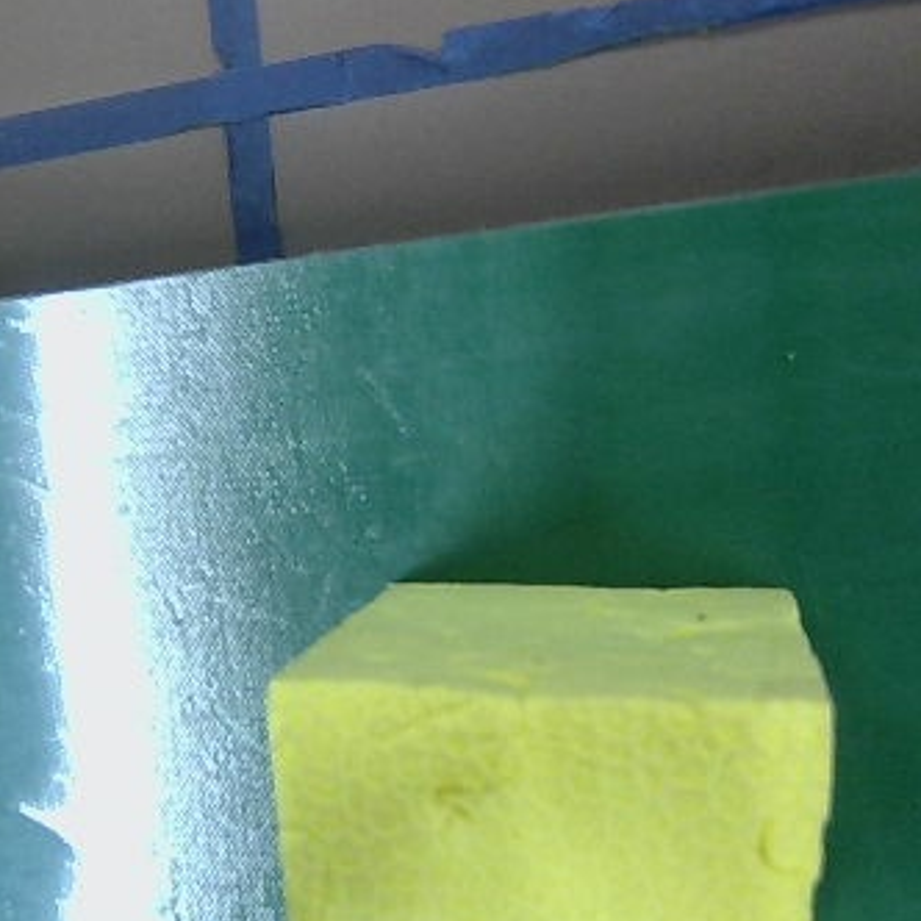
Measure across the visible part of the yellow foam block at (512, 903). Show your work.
Real size ≈ 5.7 cm
Endpoints: (288, 899), (809, 910)
Size in pixels = √((809 − 288)² + (910 − 899)²) = 521 px
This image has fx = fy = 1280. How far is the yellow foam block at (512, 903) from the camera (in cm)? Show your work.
Depth = focal length × real size / size in pixels = 1280 × 5.7 / 521 = 14.0 cm
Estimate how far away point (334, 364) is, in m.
0.191
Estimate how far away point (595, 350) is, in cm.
18.2
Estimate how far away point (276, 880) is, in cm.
21.0
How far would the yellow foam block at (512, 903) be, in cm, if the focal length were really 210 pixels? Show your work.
Depth = focal length × real size / size in pixels = 210 × 5.7 / 521 = 2.3 cm
